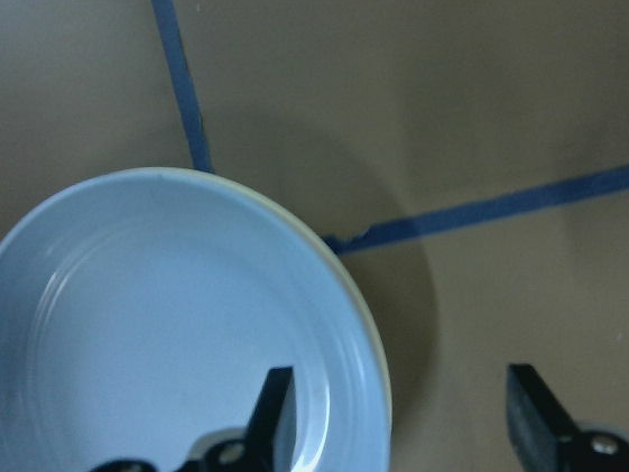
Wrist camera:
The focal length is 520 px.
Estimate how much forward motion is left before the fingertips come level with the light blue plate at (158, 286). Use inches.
3.6 inches
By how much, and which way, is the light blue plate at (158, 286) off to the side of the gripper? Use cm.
Left by 10.9 centimeters
